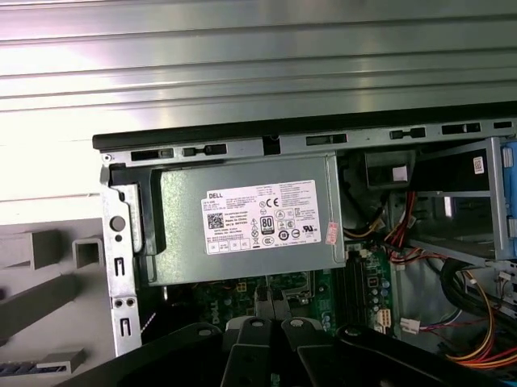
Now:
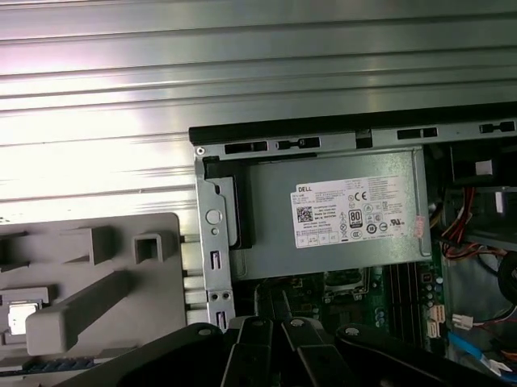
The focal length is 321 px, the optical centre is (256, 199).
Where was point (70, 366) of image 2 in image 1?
[13, 371]
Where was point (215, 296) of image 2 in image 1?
[119, 302]
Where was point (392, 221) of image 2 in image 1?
[304, 227]
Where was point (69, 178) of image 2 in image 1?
[17, 182]
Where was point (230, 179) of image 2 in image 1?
[135, 186]
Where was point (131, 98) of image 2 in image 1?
[79, 102]
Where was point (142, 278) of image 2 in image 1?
[89, 281]
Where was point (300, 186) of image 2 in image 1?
[210, 193]
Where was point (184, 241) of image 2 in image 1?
hidden
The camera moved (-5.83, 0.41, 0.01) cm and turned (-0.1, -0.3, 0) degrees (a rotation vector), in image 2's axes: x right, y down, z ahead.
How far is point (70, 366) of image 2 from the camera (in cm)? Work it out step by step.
In image 1: (13, 371)
Lens distortion: small
With the camera's turn undone = (13, 371) rotated by (0.1, 0.3, 0) degrees = (16, 370)
Disparity in x = 16 − 70 = -54 px
Pixels from centre = 16 − 256 = -240 px
Depth = (focal length × move right − pixels from centre × move ahead) / disparity = (321 × (-5.83) − (-240) × 0.01) / (-54) = (-1871.43 − (-2.4)) / (-54) = -1869.03 / (-54) = 34.6 cm
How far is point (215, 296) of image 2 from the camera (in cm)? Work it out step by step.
In image 1: (119, 302)
Lens distortion: small
With the camera's turn undone = (119, 302) rotated by (0.1, 0.3, 0) degrees = (121, 301)
Disparity in x = 121 − 215 = -94 px
Pixels from centre = 121 − 256 = -135 px
Depth = (focal length × move right − pixels from centre × move ahead) / disparity = (321 × (-5.83) − (-135) × 0.01) / (-94) = (-1871.43 − (-1.35)) / (-94) = -1870.08 / (-94) = 19.9 cm
